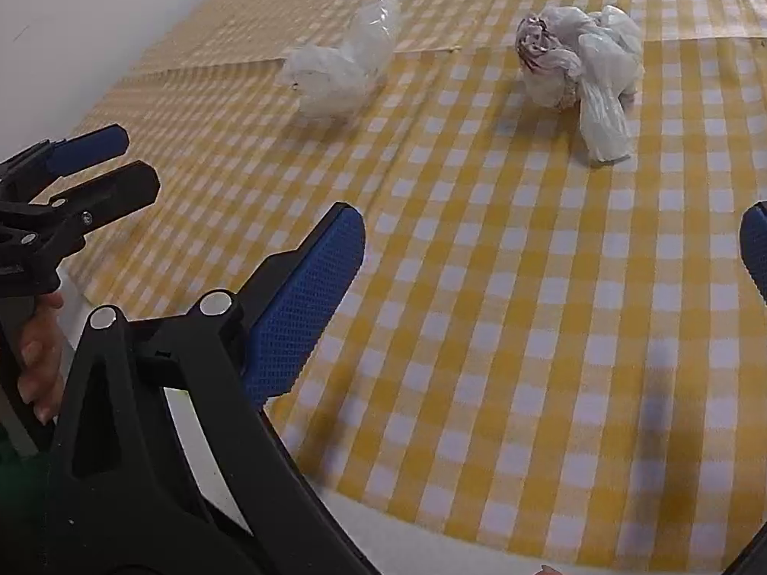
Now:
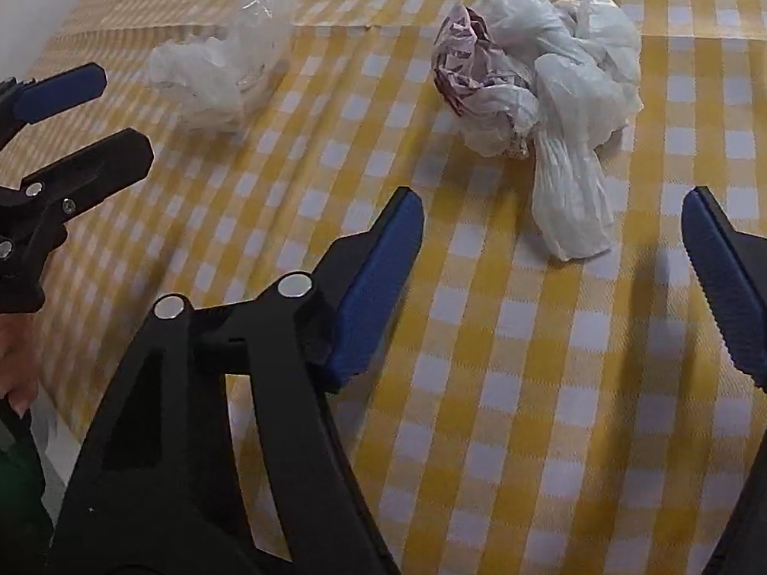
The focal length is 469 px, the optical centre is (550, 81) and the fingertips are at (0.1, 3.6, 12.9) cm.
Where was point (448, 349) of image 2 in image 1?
[525, 221]
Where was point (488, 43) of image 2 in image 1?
[548, 33]
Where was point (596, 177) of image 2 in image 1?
[617, 109]
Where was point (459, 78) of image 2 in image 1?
[534, 47]
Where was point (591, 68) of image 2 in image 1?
[612, 41]
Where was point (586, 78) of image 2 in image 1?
[609, 44]
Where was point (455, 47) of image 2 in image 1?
[531, 32]
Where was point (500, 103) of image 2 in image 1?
[558, 60]
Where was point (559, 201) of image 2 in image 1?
[596, 117]
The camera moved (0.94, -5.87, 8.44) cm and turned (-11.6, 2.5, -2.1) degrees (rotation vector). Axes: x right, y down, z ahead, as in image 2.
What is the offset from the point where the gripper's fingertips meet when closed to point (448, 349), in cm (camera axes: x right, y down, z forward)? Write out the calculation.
Same point in image 1: (525, 221)
Lens distortion: too large to triangulate
Estimated depth ~ 11.9 cm
Right of the camera ~ -3.0 cm
Down from the camera ~ 7.9 cm
From the fingertips = (right, down, depth) - fingertips = (-3.0, 7.9, 11.9) - (0.1, 3.6, 12.9) = (-3.1, 4.3, -1.0) cm
Between the fingers? no
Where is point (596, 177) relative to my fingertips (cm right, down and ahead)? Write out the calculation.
Same point in image 1: (617, 109)
Lens distortion: small
Without the rotation = (617, 109) rotated by (11.6, -2.5, 2.1) degrees = (597, 16)
Parallax in y = 16 - 177 = -161 px
Pixels from centre = 16 - 81 = -65 px
Depth = (focal length * move down - pixels from centre * move ahead) / parallax = (469 * (-5.87) - (-65) * 8.44) / (-161) = (-2753.03 - (-548.6)) / (-161) = -2204.43 / (-161) = 13.7 cm
Right of the camera = (x - centre x) * depth / focal length = (596 - 550) * 13.7 / 469 = 1.3 cm
Down from the camera = (y - centre y) * depth / focal length = (177 - 81) * 13.7 / 469 = 2.8 cm
From the fingertips = (right, down, depth) - fingertips = (1.3, 2.8, 13.7) - (0.1, 3.6, 12.9) = (1.2, -0.8, 0.8) cm
Between the fingers? maybe
